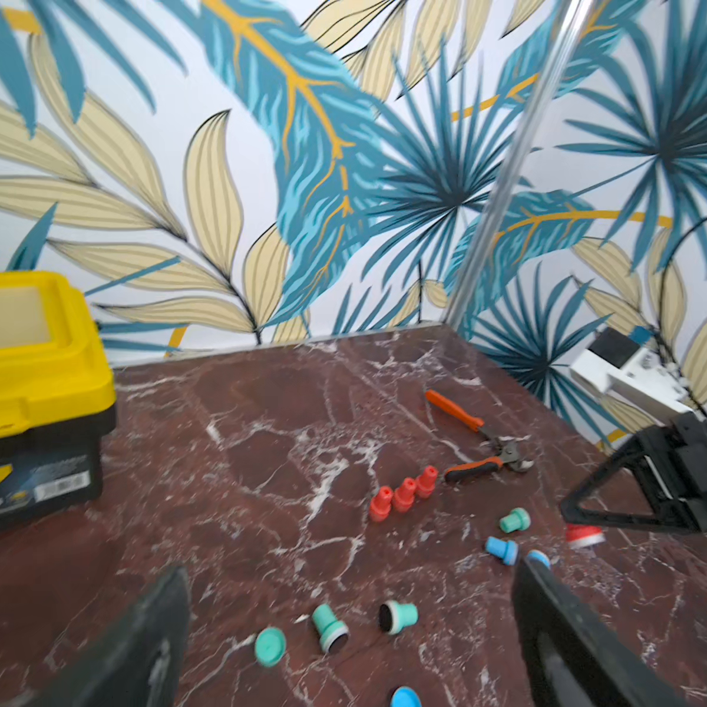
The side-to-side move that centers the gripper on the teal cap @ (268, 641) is 7.6 centimetres to the left.
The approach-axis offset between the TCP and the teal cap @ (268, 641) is 14.6 centimetres.
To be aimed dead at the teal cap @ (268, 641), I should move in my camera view down.
